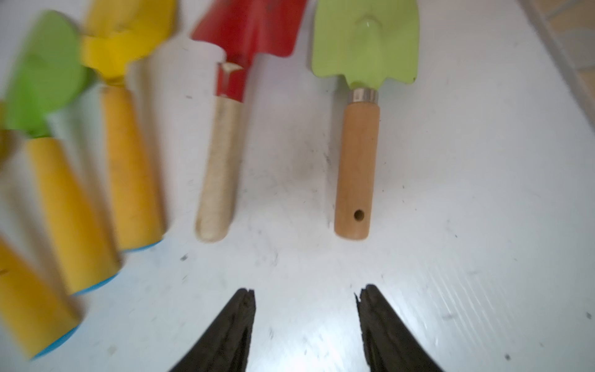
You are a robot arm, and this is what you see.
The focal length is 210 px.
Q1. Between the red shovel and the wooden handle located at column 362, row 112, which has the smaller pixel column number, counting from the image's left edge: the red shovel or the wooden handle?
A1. The red shovel.

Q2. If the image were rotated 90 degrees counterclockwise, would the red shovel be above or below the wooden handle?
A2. Below.

